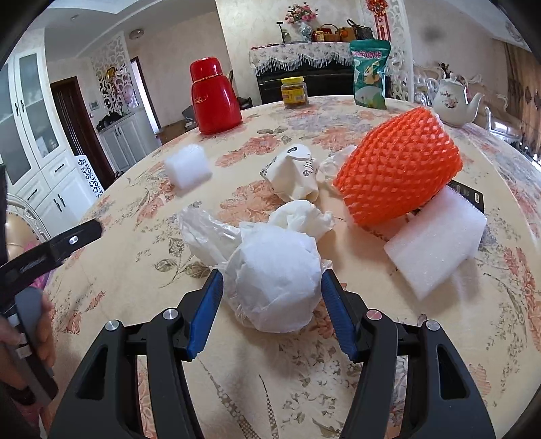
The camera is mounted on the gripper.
**Question:** Does the surface at [124, 131] fall at a range of less than 1000 millimetres from the camera? Answer in JSON.
**Answer:** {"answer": false}

**Question:** From where this photo was taken, how far away is the white plastic-wrapped wad at [276, 284] (millimetres)? Roughly is fine. Answer in JSON.
**Answer:** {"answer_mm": 113}

**Question:** What is the depth value of the floral tablecloth at [135, 236] (millimetres)? Roughly is fine. Answer in JSON.
**Answer:** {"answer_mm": 254}

**Question:** More than 300 millimetres between the camera and the surface at [214, 251]? Answer in JSON.
**Answer:** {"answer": false}

